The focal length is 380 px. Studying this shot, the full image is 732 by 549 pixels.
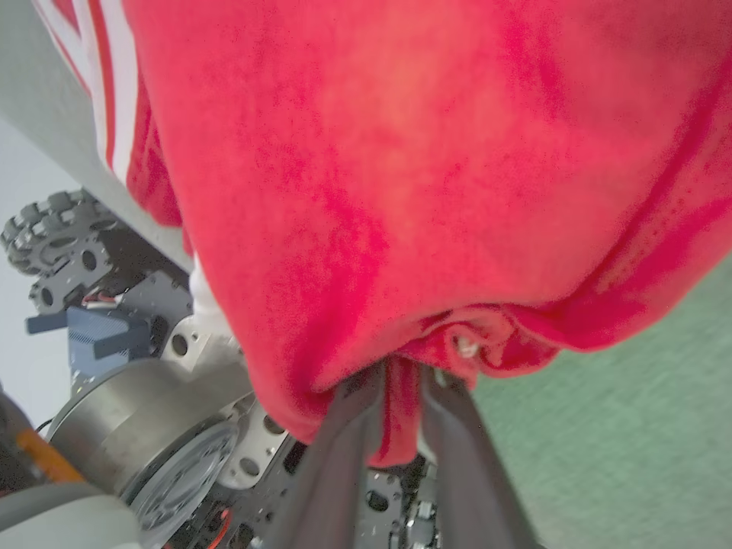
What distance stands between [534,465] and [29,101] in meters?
0.282

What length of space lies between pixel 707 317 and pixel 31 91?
0.290 m

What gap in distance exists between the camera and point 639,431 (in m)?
0.103

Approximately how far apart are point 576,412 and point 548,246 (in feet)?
0.205

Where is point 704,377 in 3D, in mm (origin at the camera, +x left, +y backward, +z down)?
(-90, -92, 27)

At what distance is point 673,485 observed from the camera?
0.103 meters

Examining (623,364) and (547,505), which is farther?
(547,505)

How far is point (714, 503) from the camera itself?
0.327ft

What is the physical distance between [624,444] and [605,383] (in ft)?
0.069

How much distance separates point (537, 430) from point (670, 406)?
0.125 feet

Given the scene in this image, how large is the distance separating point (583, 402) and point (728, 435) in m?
0.037

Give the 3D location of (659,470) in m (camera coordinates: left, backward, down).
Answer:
(-0.087, -0.104, 0.058)

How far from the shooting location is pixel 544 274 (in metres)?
0.079

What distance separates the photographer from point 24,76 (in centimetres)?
18.8

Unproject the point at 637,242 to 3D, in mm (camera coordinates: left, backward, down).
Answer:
(-57, -75, -7)

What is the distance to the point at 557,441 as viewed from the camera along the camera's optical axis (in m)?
0.115

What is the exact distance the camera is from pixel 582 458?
113mm

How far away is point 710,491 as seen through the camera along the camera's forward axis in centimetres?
9.9

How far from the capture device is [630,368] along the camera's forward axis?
0.099 m
